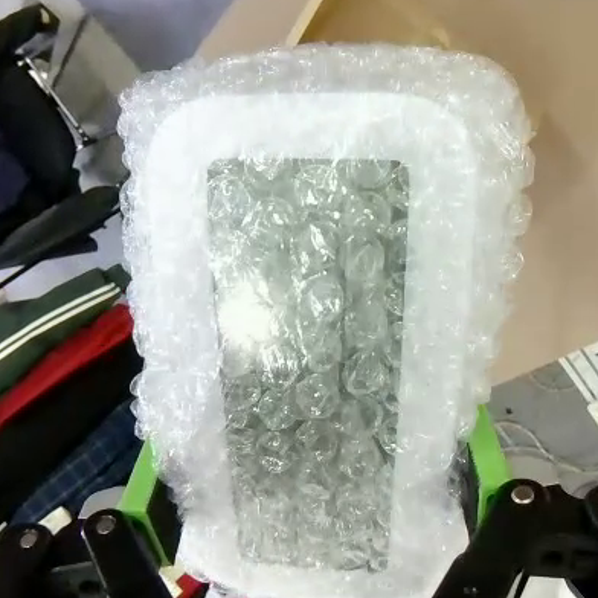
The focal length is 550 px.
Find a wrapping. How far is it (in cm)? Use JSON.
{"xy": [327, 208], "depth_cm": 9.8}
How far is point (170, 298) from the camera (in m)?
0.10
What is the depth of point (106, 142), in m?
2.11
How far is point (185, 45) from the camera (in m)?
1.72
